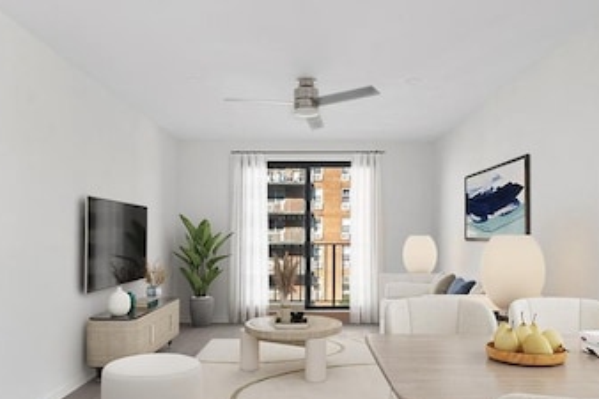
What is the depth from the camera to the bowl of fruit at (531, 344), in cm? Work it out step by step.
Edge pixels: (485, 349), (566, 350)
Real span across the line of sight: about 25.6 cm
Span in the image = sqrt((566 - 485)^2 + (350 - 349)^2) = 81 px
Focal length: about 530 px
Depth = focal length * real span / span in the image = 530 * 25.6 / 81 = 167.5 cm
